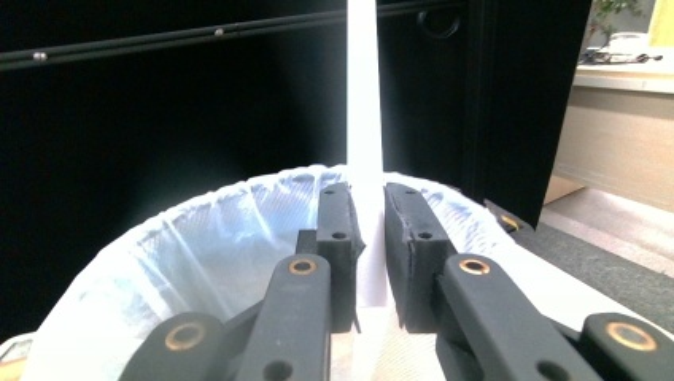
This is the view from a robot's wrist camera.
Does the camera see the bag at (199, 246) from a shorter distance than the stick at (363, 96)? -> No.
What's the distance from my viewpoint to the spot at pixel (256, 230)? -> 29.0 centimeters.
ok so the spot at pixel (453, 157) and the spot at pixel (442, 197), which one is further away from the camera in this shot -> The spot at pixel (453, 157).
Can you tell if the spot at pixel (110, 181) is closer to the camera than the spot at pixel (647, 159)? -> Yes.
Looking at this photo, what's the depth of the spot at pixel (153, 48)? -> 103.9 centimeters.
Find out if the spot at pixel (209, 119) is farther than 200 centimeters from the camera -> No.
